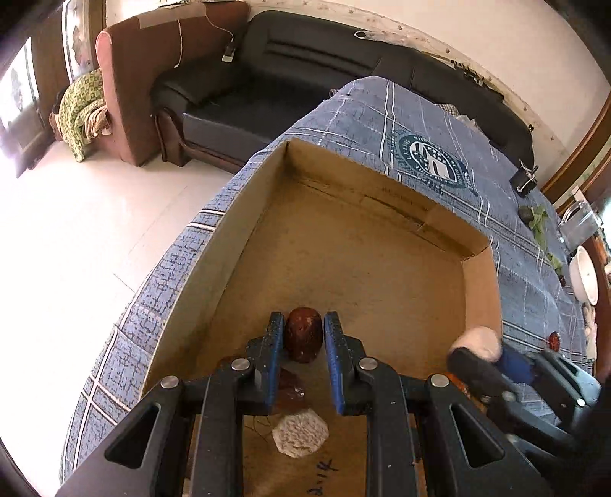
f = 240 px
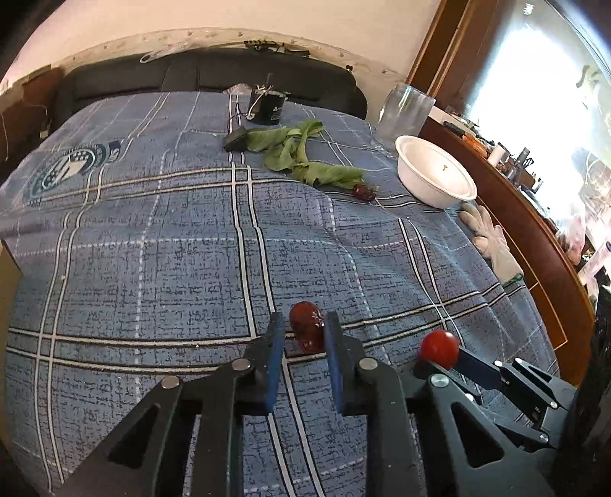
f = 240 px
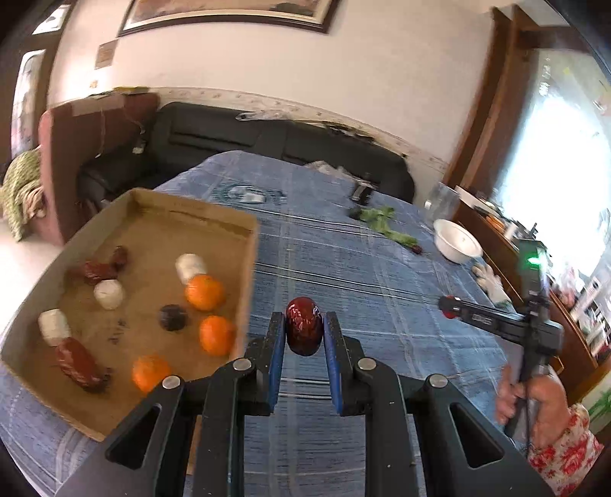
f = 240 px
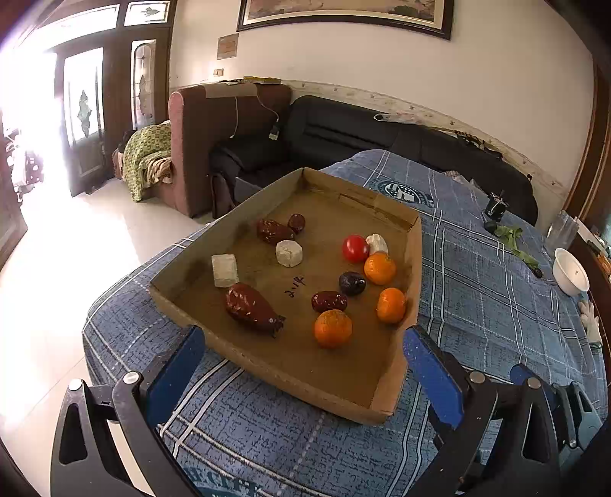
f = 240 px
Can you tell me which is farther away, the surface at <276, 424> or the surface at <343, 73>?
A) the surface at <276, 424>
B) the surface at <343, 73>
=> B) the surface at <343, 73>
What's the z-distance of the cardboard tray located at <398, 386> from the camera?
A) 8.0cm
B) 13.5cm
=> B) 13.5cm
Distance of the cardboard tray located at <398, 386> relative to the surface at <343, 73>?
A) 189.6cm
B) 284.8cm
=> A) 189.6cm
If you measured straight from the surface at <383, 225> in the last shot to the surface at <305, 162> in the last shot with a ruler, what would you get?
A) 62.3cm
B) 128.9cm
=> B) 128.9cm
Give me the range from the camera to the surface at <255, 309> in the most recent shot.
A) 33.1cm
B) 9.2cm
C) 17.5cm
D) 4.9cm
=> C) 17.5cm
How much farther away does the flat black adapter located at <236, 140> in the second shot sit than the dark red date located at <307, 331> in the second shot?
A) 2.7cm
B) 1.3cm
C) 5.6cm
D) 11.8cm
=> D) 11.8cm
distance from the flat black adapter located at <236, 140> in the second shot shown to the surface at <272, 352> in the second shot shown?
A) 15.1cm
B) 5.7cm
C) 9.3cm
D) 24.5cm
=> D) 24.5cm
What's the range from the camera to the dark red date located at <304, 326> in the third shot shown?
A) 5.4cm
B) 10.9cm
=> B) 10.9cm
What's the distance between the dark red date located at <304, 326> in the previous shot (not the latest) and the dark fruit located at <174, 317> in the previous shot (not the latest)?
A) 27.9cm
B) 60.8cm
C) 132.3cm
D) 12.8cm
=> D) 12.8cm
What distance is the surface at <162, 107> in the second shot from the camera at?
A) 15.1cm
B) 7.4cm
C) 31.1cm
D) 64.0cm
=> C) 31.1cm
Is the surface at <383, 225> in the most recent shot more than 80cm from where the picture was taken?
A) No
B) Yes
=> A) No
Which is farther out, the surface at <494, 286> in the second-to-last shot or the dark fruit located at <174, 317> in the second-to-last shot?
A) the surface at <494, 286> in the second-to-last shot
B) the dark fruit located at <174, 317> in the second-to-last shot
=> A) the surface at <494, 286> in the second-to-last shot
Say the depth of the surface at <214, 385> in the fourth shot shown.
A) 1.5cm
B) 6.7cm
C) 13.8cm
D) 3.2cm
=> C) 13.8cm
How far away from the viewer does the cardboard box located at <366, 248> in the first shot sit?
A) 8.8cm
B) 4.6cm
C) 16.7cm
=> C) 16.7cm
